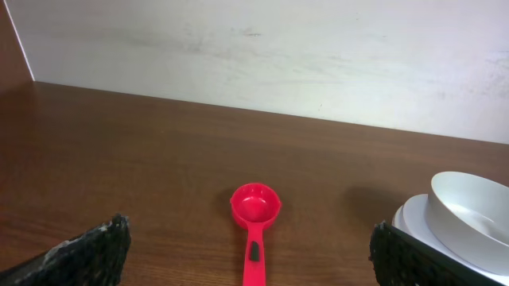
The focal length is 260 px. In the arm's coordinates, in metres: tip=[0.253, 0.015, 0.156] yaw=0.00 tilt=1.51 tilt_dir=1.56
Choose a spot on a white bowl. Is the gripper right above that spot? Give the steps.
White bowl: pixel (467, 209)
Going straight down, the gripper lands: below the image
Offset right in the image ≈ 0.281 m
Offset up in the image ≈ 0.169 m
Image right, in the arm's axes = (cos(yaw), sin(yaw)) = (cos(0.00), sin(0.00)) = (1.000, 0.000)
Image up, in the arm's axes = (-sin(yaw), cos(yaw)) = (0.000, 1.000)
Move = offset right · image right + offset up · image up = 0.281 · (1.000, 0.000) + 0.169 · (0.000, 1.000) = (0.281, 0.169) m
Target = tip + move = (0.253, 0.015) + (0.281, 0.169) = (0.534, 0.184) m
Distance to move = √(0.281² + 0.169²) = 0.328 m
Lined up (within 0.02 m)? 0.328 ≥ 0.02, so no
